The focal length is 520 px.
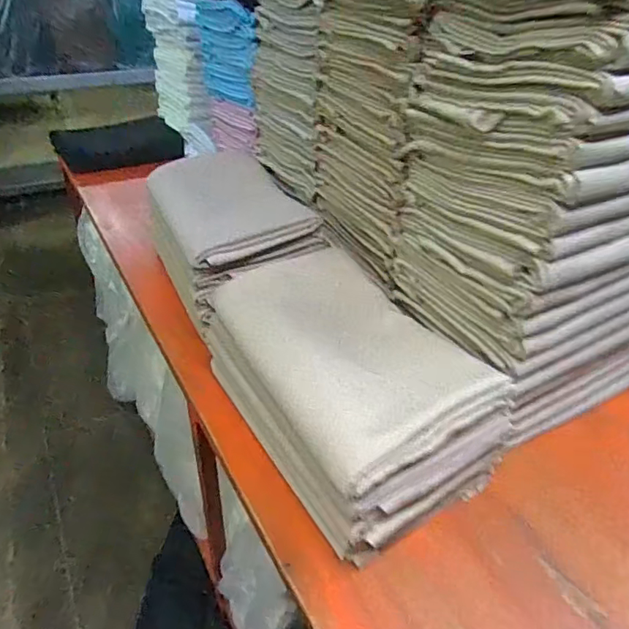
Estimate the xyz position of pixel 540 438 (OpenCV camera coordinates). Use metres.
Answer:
(0.343, 0.188, 0.797)

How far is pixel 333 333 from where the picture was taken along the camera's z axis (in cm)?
69.6

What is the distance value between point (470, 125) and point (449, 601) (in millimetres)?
538

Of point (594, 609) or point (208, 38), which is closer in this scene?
point (594, 609)

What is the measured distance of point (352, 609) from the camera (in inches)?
23.15

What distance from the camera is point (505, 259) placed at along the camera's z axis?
0.610 m

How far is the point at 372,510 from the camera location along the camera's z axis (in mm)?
541

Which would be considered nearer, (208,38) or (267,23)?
(267,23)

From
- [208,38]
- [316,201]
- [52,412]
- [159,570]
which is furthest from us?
[52,412]

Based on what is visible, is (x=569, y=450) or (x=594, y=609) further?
(x=569, y=450)

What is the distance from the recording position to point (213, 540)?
1.132 metres

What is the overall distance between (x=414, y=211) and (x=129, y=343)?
3.635 feet

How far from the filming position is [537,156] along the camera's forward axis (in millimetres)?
534

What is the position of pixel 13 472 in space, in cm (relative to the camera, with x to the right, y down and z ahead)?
(-95.1, 50.0, 165.7)

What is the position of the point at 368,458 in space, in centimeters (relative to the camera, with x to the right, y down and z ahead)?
(5.4, 14.4, 52.4)

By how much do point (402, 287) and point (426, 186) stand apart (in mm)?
175

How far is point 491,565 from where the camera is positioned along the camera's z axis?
63.1 centimetres

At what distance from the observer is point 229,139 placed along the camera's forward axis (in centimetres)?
129.4

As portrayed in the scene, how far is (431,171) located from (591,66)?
0.753ft

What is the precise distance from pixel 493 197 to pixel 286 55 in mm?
575

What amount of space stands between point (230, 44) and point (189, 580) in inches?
50.95

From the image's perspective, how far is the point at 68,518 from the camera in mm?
1493

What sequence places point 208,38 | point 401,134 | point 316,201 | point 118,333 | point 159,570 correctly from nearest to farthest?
point 401,134, point 316,201, point 208,38, point 159,570, point 118,333
